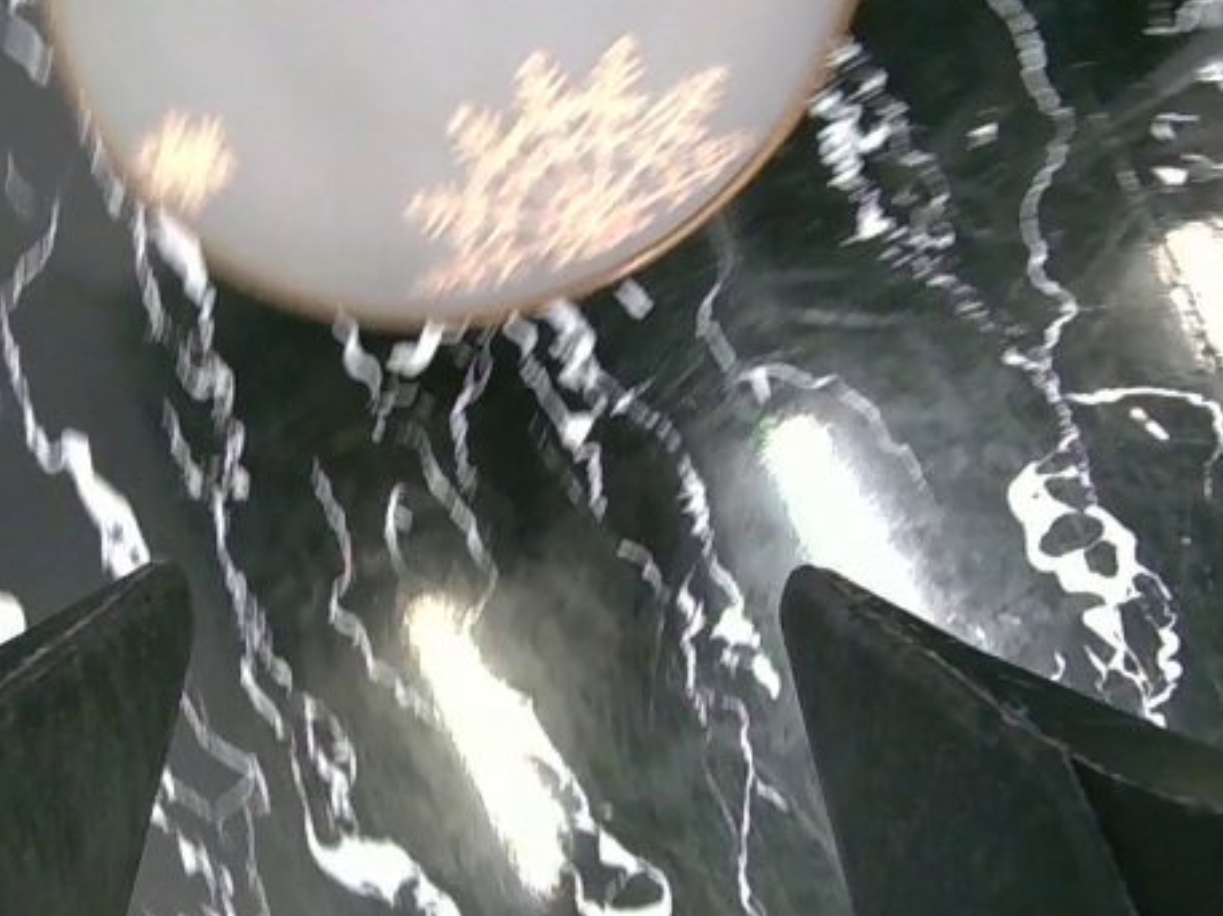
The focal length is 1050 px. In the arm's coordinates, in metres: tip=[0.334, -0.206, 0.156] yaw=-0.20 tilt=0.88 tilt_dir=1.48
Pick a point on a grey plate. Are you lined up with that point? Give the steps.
Grey plate: at (437, 62)
Where the gripper would land if it went straight down: (571, 537)
Offset right in the image ≈ -0.035 m
Offset up in the image ≈ 0.128 m
Image right, in the arm's axes = (cos(yaw), sin(yaw)) = (cos(-0.20), sin(-0.20)) = (0.980, -0.199)
Image up, in the arm's axes = (-sin(yaw), cos(yaw)) = (0.199, 0.980)
Move = offset right × image right + offset up × image up = -0.035 × (0.980, -0.199) + 0.128 × (0.199, 0.980) = (-0.009, 0.132) m
New position = tip + move = (0.334, -0.206) + (-0.009, 0.132) = (0.325, -0.074) m
Distance to move = √((-0.009)² + 0.132²) = 0.132 m
Lined up (within 0.02 m)? 0.132 ≥ 0.02, so no
